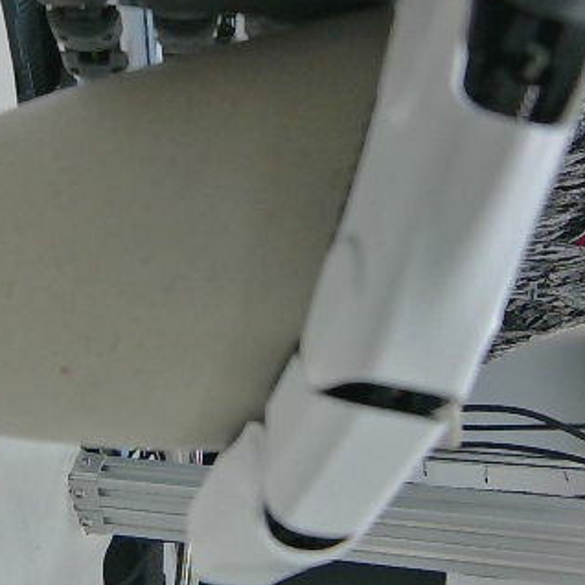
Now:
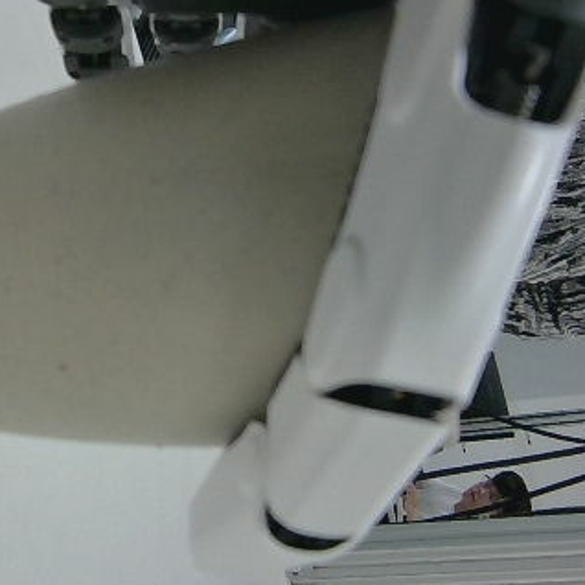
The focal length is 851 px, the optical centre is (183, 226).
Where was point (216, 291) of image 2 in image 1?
moved
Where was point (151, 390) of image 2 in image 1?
moved
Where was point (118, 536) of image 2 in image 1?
out of view
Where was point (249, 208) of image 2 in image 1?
moved
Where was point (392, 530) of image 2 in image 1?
[187, 467]
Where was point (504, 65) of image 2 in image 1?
on the gripper
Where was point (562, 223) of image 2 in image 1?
hidden
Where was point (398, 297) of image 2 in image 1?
moved
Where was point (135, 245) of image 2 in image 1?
moved
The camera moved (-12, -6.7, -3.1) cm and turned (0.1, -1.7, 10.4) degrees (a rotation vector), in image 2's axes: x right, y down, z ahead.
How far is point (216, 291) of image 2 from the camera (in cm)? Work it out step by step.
Same point in image 1: it moved, so can't triangulate
Depth by eye: about 10.9 cm
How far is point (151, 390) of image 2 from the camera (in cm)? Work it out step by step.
Same point in image 1: it moved, so can't triangulate
Depth by eye: about 11.7 cm
